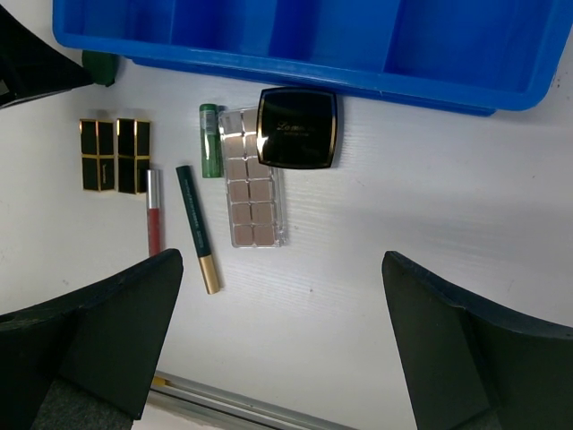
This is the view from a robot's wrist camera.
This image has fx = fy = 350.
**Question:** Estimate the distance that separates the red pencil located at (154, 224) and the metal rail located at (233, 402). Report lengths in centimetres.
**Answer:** ~21.4 centimetres

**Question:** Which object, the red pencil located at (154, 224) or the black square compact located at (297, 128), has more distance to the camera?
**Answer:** The red pencil sits farther back.

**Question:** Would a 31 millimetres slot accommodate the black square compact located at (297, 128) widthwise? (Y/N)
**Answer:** N

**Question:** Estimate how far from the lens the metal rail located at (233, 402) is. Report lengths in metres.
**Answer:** The metal rail located at (233, 402) sits about 0.386 metres away.

